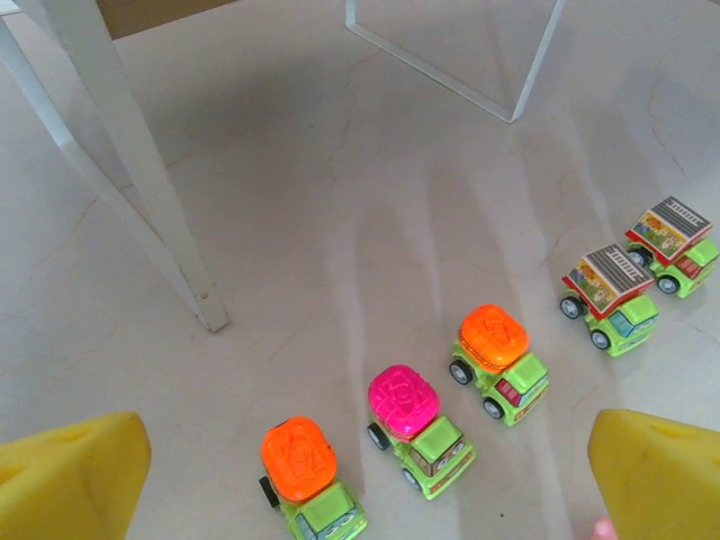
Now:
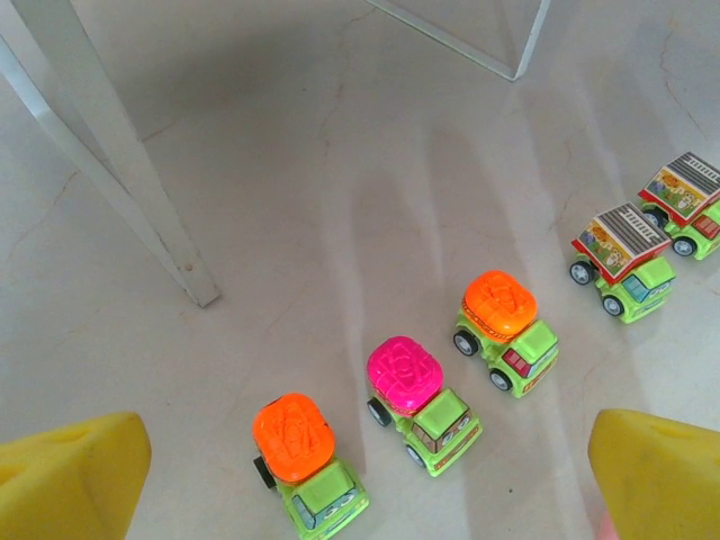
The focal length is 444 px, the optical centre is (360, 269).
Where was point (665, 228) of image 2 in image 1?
[650, 267]
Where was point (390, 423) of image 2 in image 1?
[389, 447]
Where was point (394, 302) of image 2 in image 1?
[394, 331]
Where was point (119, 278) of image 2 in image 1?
[134, 302]
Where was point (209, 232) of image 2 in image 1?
[220, 260]
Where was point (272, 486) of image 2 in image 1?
[276, 505]
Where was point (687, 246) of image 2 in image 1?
[671, 284]
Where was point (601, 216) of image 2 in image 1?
[589, 255]
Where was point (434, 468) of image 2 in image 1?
[430, 491]
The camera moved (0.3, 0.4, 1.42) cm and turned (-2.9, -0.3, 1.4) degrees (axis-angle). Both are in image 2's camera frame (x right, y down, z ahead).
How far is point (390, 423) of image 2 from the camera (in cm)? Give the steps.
Match in image 1: (389, 447)
Lens distortion: small
With the camera's turn undone = (389, 447) rotated by (2.9, 0.3, -1.4) degrees = (395, 421)
Disparity in x = 395 - 390 = 5 px, too small to triangulate
Estimated depth ≈ 19.5 cm
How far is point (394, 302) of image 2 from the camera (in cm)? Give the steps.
Match in image 1: (394, 331)
Lens distortion: small
With the camera's turn undone = (394, 331) rotated by (2.9, 0.3, -1.4) degrees = (397, 307)
Disparity in y = 307 - 302 = 5 px, too small to triangulate
Estimated depth ≈ 22.9 cm
